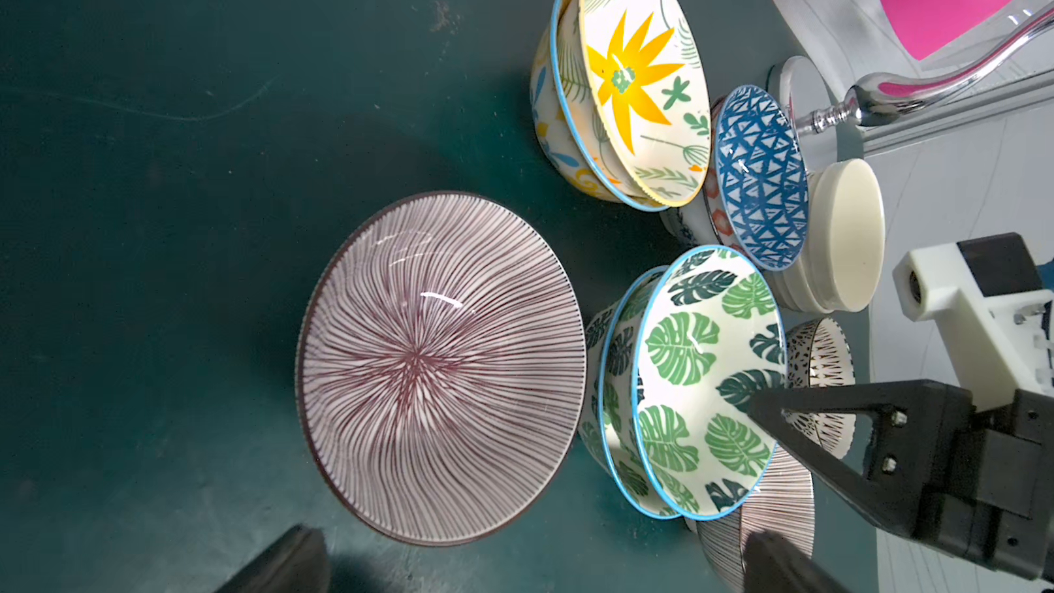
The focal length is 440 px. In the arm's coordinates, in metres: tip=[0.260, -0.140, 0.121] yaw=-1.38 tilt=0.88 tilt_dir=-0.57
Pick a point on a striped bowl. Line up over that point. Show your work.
Striped bowl: at (441, 368)
Going straight down, the gripper lands at: (401, 487)
Offset right in the image ≈ 0.029 m
Offset up in the image ≈ 0.037 m
Image right, in the arm's axes = (cos(yaw), sin(yaw)) = (cos(-1.38), sin(-1.38)) = (0.190, -0.982)
Image up, in the arm's axes = (-sin(yaw), cos(yaw)) = (0.982, 0.190)
Move = offset right × image right + offset up × image up = 0.029 × (0.190, -0.982) + 0.037 × (0.982, 0.190) = (0.042, -0.021) m
Goal = tip + move = (0.260, -0.140) + (0.042, -0.021) = (0.302, -0.161) m
Length of the move = √(0.042² + (-0.021)²) = 0.047 m
Already lined up (within 0.02 m)? 0.047 ≥ 0.02, so no
